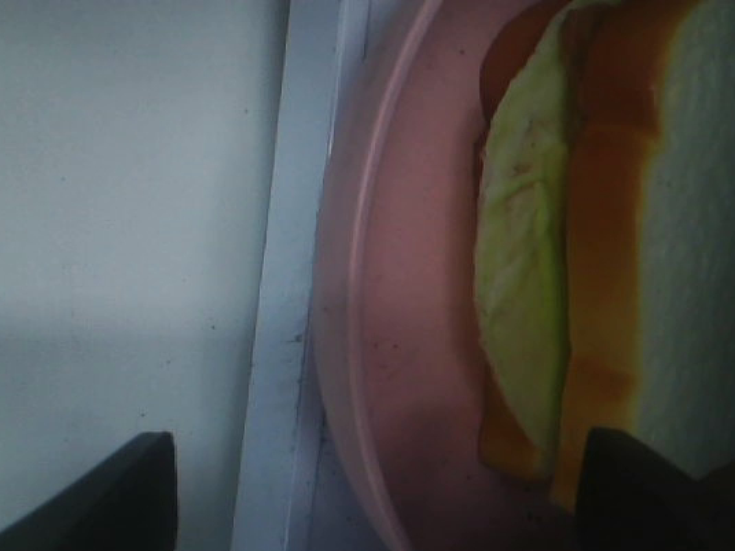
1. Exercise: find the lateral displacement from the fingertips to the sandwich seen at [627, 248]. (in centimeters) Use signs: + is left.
-6.1
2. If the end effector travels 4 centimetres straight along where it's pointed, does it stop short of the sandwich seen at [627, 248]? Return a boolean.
true
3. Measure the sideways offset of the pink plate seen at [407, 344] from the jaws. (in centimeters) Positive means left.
-0.9
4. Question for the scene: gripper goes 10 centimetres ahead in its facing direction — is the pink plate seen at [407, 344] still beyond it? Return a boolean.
false
